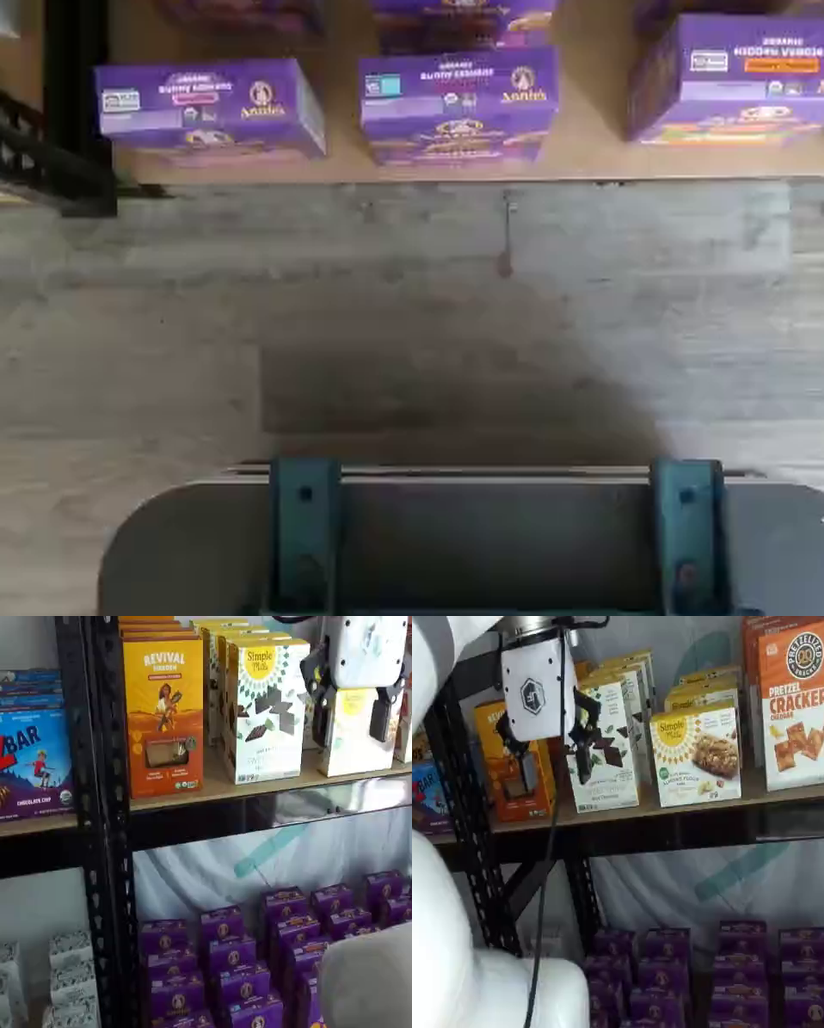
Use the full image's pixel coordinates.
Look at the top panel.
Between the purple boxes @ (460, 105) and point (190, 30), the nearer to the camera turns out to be the purple boxes @ (460, 105).
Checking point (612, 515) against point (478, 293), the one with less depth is point (612, 515).
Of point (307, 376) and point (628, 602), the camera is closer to point (628, 602).
